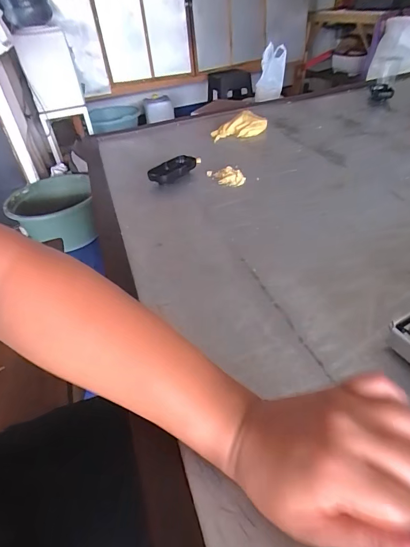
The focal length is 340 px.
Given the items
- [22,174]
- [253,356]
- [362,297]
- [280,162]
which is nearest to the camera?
[253,356]

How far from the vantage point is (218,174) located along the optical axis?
0.695 meters

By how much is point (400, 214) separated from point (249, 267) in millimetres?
272

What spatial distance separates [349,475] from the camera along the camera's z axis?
7.31 inches

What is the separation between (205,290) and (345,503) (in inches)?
11.31

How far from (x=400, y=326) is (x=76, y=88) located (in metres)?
2.514

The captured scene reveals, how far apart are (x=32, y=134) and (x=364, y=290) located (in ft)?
8.067

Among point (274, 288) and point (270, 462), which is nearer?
point (270, 462)

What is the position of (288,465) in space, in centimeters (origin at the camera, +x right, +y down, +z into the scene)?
(5.0, 11.5, 20.3)

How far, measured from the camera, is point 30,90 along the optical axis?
6.838ft

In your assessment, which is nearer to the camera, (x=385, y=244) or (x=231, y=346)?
(x=231, y=346)

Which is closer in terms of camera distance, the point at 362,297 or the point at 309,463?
the point at 309,463

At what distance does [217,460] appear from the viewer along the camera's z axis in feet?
0.810

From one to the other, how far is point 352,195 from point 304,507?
0.514 m

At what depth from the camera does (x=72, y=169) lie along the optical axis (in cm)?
219.5

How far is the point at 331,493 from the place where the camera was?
187mm

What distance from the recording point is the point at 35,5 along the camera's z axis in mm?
1656

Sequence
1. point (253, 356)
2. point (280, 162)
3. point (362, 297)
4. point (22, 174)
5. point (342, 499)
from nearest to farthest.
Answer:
point (342, 499), point (253, 356), point (362, 297), point (280, 162), point (22, 174)

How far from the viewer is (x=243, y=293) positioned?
0.420 metres

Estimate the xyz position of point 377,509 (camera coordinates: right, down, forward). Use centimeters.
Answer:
(9.2, 12.6, 18.0)

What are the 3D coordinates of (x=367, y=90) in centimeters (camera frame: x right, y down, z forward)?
(52.4, -59.0, 108.5)

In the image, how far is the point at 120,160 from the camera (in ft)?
3.094

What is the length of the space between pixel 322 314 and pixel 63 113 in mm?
2531
